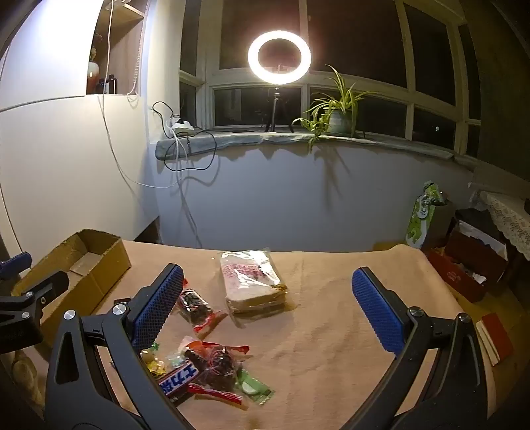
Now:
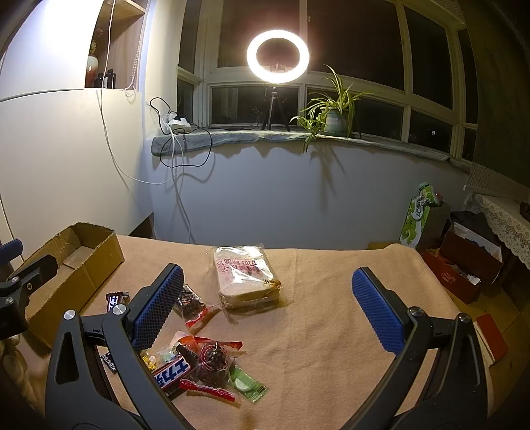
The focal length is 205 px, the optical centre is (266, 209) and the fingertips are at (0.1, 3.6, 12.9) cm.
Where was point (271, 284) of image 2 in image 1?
[277, 289]
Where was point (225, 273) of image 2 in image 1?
[232, 278]
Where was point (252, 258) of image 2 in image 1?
[258, 263]
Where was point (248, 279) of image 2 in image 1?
[254, 284]
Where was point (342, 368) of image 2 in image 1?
[347, 371]
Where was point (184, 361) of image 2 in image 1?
[192, 365]
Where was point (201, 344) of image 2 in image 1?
[209, 349]
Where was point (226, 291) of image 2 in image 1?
[233, 297]
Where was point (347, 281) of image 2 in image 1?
[349, 283]
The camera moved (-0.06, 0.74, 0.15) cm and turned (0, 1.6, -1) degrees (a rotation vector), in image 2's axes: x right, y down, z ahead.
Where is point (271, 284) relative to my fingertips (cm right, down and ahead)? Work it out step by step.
Same point in image 1: (277, 289)
Lens distortion: small
Without the rotation = (277, 289) rotated by (0, -1.6, 1) degrees = (270, 289)
Disparity in y = 289 - 284 = 5 px, too small to triangulate
Depth by eye ≈ 25.9 cm
Right of the camera ≈ 0.7 cm
Down from the camera ≈ 10.1 cm
Offset = (right, down, depth) - fingertips = (0.7, 10.1, 25.9) - (0.1, 3.6, 12.9) = (0.6, 6.5, 13.0) cm
Is that point where the fingertips would close? no
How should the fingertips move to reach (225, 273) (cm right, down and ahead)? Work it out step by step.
Same point in image 1: (232, 278)
Lens distortion: small
Without the rotation = (232, 278) rotated by (0, -1.6, 1) degrees = (225, 278)
Disparity in y = 278 - 273 = 5 px, too small to triangulate
Depth by eye ≈ 27.7 cm
Right of the camera ≈ -5.7 cm
Down from the camera ≈ 9.2 cm
Offset = (right, down, depth) - fingertips = (-5.7, 9.2, 27.7) - (0.1, 3.6, 12.9) = (-5.8, 5.6, 14.8) cm
Is that point where the fingertips would close? no
